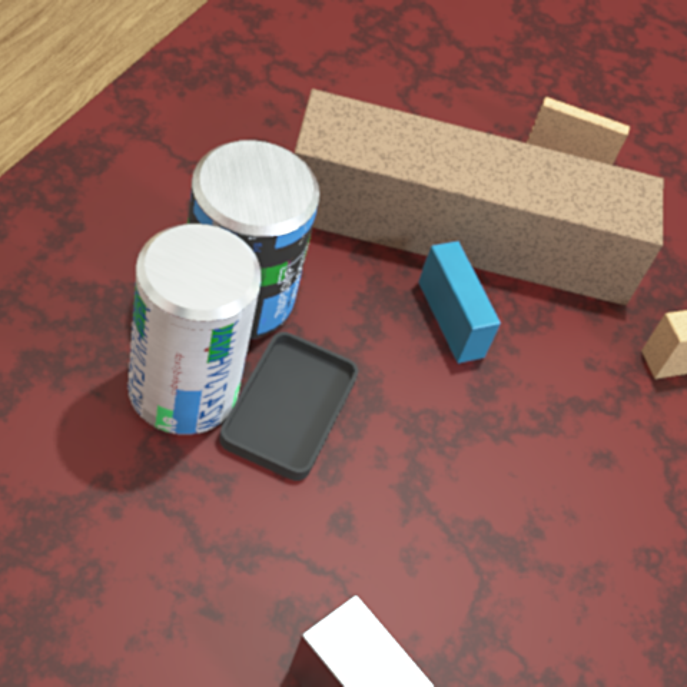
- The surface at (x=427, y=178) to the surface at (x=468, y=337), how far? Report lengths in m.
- 0.109 metres.
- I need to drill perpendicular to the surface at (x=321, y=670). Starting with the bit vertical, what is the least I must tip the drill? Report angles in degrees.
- 89 degrees.
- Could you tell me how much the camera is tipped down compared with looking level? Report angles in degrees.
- 53 degrees.
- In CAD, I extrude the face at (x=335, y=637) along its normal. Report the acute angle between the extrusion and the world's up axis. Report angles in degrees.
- 0 degrees.
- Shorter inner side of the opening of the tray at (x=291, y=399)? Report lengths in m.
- 0.054 metres.
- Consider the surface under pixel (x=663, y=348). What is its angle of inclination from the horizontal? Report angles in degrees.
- 90 degrees.
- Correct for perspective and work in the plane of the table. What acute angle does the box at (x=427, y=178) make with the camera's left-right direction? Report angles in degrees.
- 10 degrees.
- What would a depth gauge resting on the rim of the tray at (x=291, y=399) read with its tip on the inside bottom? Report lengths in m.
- 0.008 metres.
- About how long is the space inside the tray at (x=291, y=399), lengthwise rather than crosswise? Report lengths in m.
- 0.086 metres.
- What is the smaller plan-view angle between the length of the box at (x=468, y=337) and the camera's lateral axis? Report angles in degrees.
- 70 degrees.
